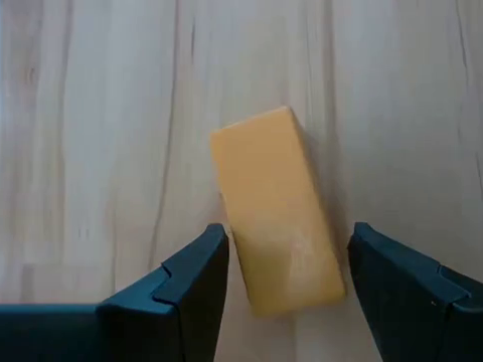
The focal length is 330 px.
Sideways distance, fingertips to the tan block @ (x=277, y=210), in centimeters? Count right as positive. -0.4
